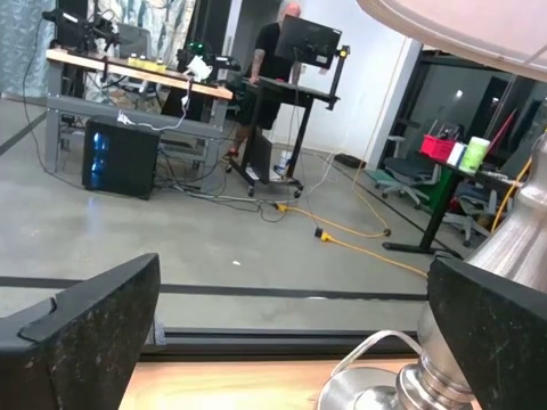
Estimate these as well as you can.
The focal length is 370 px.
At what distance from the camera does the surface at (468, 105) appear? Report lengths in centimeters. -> Roughly 316.8 centimeters from the viewpoint.
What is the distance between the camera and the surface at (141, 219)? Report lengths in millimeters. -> Around 1887 millimeters.
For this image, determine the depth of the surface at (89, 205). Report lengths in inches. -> Somewhere near 74.2 inches.
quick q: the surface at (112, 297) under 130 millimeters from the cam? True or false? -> true
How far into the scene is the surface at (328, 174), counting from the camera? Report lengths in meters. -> The depth is 3.607 meters.
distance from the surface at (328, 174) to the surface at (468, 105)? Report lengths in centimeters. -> Straight line: 132.2 centimeters.
